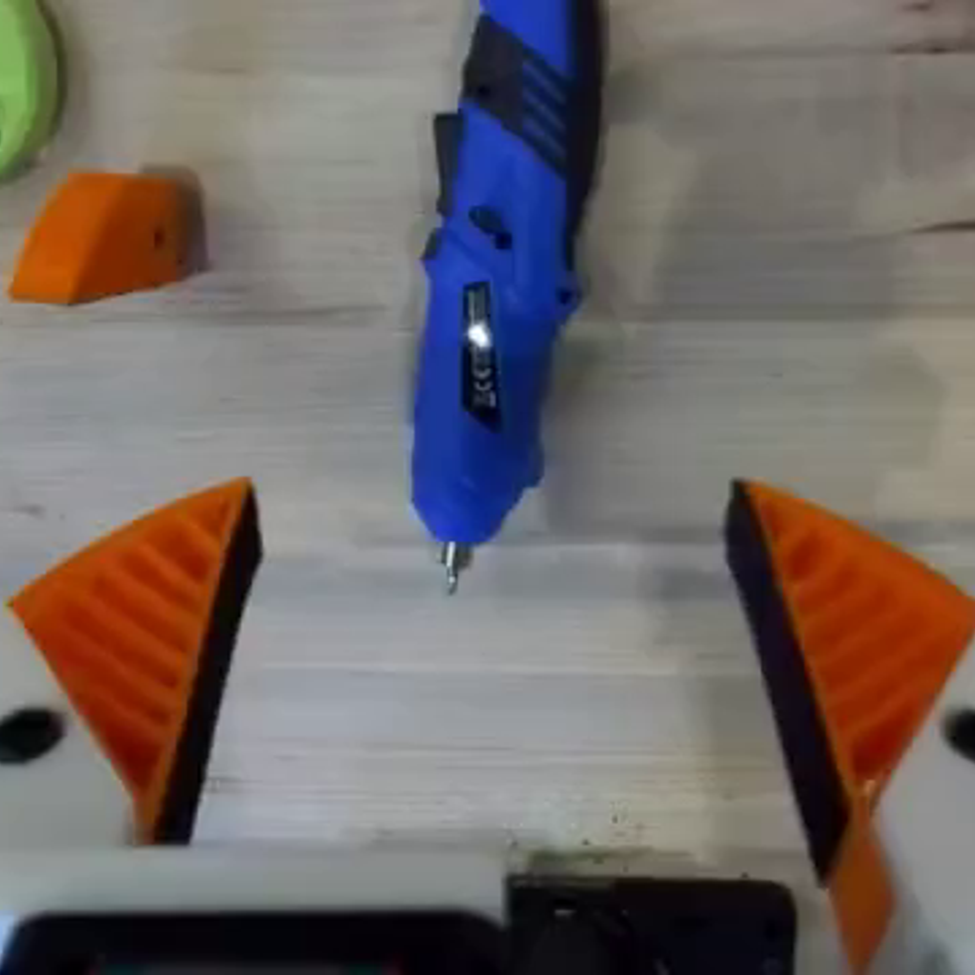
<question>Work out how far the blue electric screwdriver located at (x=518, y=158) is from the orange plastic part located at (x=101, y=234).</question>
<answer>~13.4 cm</answer>
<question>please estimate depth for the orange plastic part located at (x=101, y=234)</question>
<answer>~30.7 cm</answer>
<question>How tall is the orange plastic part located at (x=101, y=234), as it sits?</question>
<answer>~8.7 cm</answer>
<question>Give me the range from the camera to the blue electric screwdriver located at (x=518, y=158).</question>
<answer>~32.4 cm</answer>
